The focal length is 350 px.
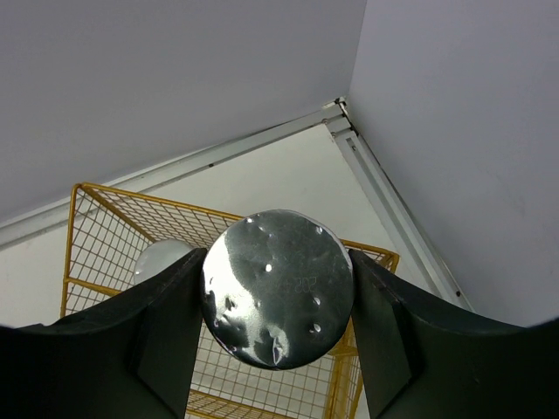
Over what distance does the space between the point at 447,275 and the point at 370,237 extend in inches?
4.80

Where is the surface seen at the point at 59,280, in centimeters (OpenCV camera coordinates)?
(-31.0, 10.4, 48.7)

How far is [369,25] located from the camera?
0.443 m

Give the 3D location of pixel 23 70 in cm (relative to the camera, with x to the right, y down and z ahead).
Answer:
(-25.0, -13.6, 33.6)

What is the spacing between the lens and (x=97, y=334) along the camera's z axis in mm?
60

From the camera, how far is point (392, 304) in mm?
86

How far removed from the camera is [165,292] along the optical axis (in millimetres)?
95

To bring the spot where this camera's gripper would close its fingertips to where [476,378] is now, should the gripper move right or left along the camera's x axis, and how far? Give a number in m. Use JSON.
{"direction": "right", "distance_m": 0.031}

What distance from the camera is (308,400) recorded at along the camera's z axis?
412mm

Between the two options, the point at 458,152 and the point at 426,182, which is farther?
the point at 426,182

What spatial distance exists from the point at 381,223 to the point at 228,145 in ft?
0.890

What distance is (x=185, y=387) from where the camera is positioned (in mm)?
114

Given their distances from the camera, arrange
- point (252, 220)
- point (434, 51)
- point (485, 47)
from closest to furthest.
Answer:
1. point (252, 220)
2. point (485, 47)
3. point (434, 51)

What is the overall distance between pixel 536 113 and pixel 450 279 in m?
0.276

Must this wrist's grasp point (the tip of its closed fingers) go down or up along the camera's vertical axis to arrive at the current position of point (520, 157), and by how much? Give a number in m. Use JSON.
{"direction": "up", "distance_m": 0.067}

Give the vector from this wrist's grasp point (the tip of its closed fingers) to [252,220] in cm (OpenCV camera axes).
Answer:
(-0.9, -1.6, -2.2)

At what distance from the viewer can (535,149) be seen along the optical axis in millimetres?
290

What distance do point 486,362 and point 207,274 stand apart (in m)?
0.090

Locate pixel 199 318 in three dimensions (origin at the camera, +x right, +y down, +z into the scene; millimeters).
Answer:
(-29, 42, 131)

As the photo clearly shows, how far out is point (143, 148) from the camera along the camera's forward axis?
0.510 metres

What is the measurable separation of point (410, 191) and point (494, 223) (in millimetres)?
155

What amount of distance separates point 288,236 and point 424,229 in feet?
1.454

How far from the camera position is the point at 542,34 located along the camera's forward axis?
0.248 meters

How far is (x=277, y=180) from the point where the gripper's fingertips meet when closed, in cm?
38.3

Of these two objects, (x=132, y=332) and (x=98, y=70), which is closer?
(x=132, y=332)

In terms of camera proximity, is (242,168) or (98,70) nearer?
(98,70)

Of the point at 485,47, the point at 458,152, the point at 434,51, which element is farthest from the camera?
the point at 458,152
